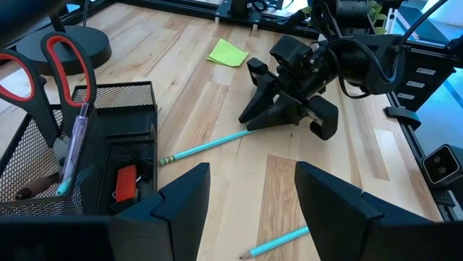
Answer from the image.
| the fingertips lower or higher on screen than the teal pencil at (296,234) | Higher. |
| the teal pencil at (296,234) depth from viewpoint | 10.3 in. |
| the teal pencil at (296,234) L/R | Right. |
